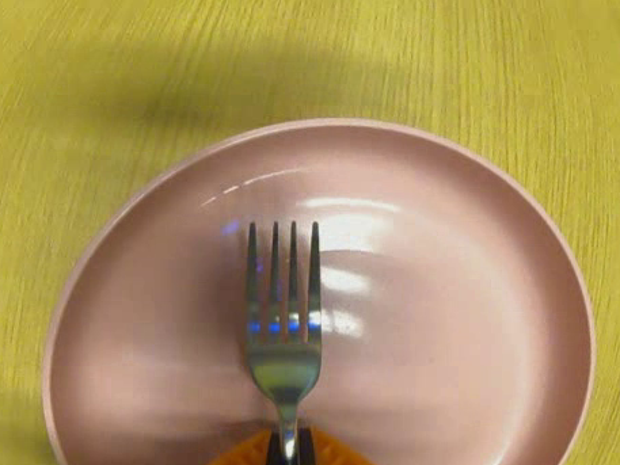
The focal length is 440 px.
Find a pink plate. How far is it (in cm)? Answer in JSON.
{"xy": [451, 393], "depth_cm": 16.2}
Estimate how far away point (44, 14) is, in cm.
15.0
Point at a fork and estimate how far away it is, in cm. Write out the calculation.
Position in the image: (281, 339)
Edge pixels: (244, 351), (320, 351)
Span in the image = 320 - 244 = 76 px
True span ≈ 2.5 cm
Depth = focal length * true span / span in the image = 440 * 2.5 / 76 = 14.5 cm
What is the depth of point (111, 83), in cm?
15.5
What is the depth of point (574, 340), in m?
0.155
